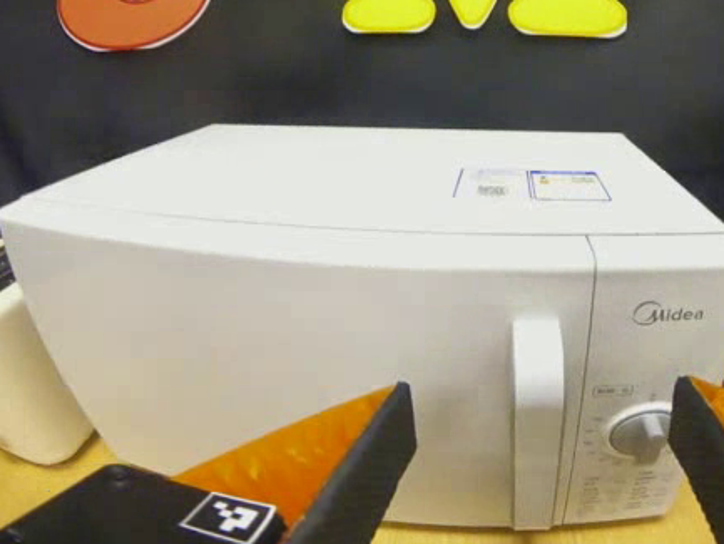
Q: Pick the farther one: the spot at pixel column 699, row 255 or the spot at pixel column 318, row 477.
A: the spot at pixel column 699, row 255
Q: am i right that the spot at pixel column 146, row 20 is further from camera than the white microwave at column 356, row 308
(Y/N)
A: Y
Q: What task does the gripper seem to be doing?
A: It seems to be reaching toward the microwave, perhaps to open its door or turn its knob.
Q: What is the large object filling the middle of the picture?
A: It is a white microwave with a vertical door handle.
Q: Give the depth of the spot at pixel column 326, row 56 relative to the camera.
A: 58.6 cm
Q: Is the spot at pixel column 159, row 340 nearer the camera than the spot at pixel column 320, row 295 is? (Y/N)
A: N
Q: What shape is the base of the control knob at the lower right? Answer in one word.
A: Round
